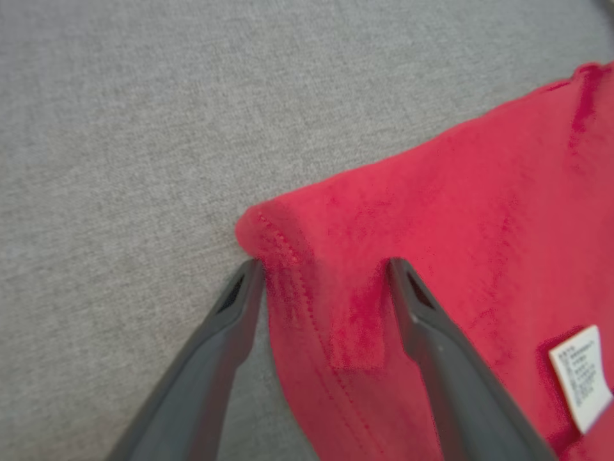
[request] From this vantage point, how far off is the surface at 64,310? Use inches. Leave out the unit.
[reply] 3.8
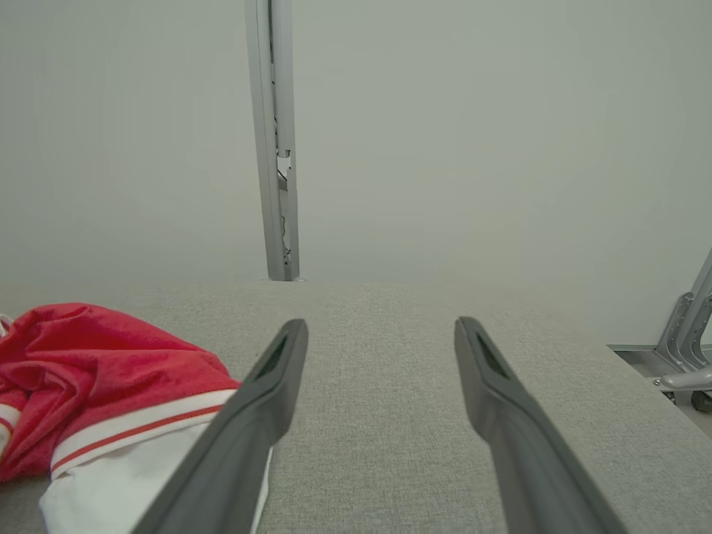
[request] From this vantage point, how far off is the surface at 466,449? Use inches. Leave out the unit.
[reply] 9.6
